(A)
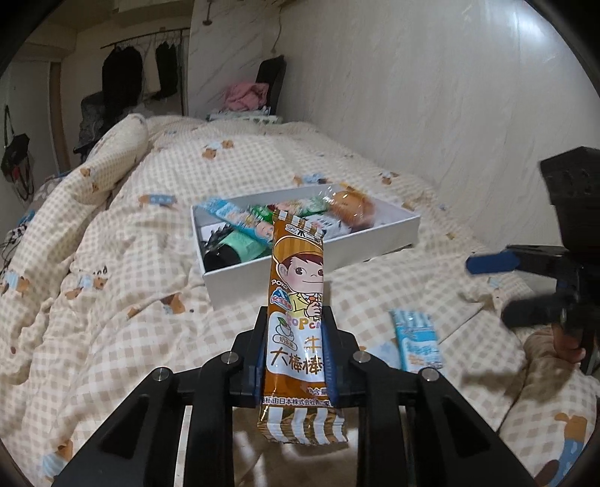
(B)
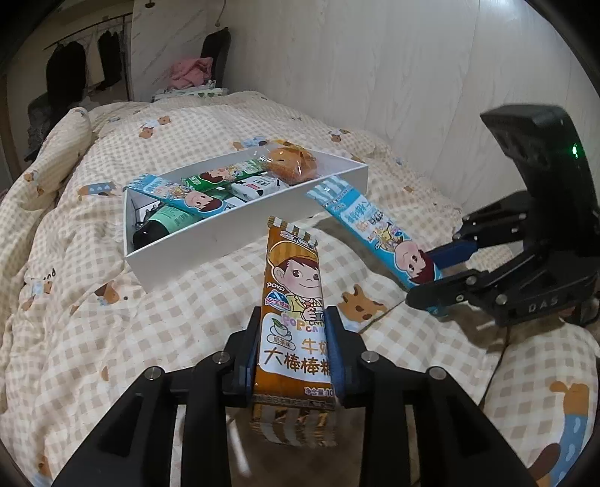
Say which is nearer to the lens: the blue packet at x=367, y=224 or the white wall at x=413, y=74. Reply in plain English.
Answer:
the blue packet
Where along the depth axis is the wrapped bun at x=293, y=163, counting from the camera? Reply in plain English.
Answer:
24.8 cm.
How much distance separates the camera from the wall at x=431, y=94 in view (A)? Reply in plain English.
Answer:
Somewhere near 52.5 cm.
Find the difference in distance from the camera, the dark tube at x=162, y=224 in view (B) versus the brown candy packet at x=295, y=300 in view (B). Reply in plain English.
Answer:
6.5 cm behind.
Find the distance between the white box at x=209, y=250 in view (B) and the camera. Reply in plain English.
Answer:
That's 17.5 cm.
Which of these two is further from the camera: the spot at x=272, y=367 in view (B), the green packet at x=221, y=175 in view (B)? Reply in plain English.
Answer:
The green packet at x=221, y=175 in view (B), it's more distant.
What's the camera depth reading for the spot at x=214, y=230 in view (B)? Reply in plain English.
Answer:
Maybe 16.8 cm.
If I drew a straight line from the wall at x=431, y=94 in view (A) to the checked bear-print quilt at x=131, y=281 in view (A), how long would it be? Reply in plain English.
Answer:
About 91.3 cm.
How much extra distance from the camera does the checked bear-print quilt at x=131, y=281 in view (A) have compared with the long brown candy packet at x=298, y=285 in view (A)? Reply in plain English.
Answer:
7.9 cm.
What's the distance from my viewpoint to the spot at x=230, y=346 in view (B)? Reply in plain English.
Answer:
Roughly 8.6 cm from the viewpoint.
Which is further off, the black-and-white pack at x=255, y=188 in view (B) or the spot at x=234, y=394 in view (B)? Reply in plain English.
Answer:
The black-and-white pack at x=255, y=188 in view (B) is the more distant one.
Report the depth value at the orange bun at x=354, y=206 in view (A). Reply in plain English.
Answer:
Somewhere near 27.9 cm.
